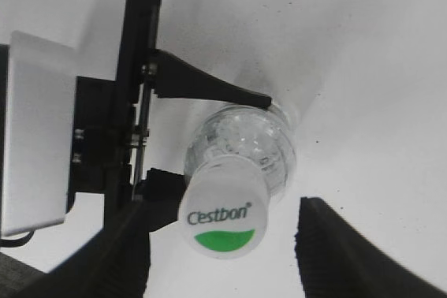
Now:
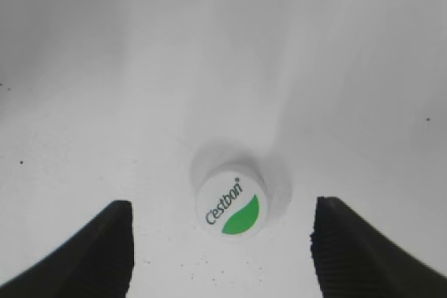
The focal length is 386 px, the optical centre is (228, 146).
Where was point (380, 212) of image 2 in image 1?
out of view
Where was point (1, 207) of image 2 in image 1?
[309, 185]
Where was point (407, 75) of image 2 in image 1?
out of view
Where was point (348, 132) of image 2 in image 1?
out of view
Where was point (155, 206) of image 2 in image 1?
[407, 204]
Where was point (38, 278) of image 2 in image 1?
on the gripper
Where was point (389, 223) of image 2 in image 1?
out of view
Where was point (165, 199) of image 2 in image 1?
[415, 202]
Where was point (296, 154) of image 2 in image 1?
out of view
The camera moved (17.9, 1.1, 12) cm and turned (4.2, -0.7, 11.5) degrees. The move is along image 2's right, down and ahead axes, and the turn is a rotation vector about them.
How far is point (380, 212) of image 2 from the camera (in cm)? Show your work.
Same point in image 1: out of view, so can't triangulate
Estimated depth ≈ 15.7 cm
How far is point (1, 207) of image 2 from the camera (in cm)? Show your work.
Same point in image 1: (309, 185)
Lens distortion: small
With the camera's turn undone = (309, 185) rotated by (-4.2, 0.7, -11.5) degrees = (324, 196)
Shift in x = 324 - 1 = 323 px
Pixels from centre = 324 - 228 = 96 px
Depth = (focal length × move right - pixels from centre × move ahead) / shift = (386 × 17.9 - 96 × 12) / 323 = (6909.4 - 1152) / 323 = 5757.4 / 323 = 17.8 cm
